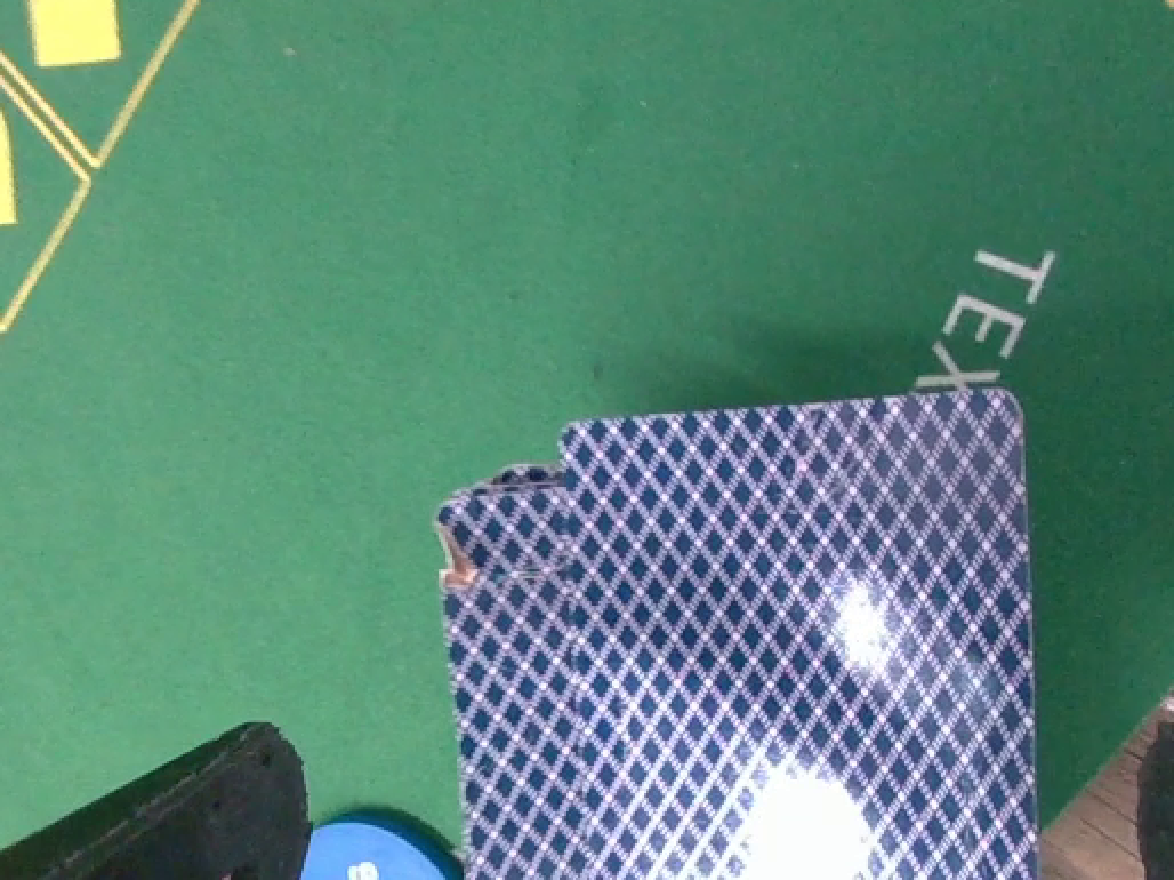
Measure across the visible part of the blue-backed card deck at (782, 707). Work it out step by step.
Physical size ≈ 7.2 cm
Endpoints: (460, 723), (1030, 695)
Size in pixels = √((1030 − 460)² + (723 − 695)²) = 571 px
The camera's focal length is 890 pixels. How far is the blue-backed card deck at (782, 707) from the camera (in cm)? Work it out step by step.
Depth = focal length × physical size ÷ size in pixels = 890 × 7.2 ÷ 571 = 11.2 cm
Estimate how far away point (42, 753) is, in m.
0.20
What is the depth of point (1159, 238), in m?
0.12
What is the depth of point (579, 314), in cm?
15.1
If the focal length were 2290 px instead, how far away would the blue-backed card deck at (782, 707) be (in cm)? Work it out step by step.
Depth = focal length × physical size ÷ size in pixels = 2290 × 7.2 ÷ 571 = 28.9 cm
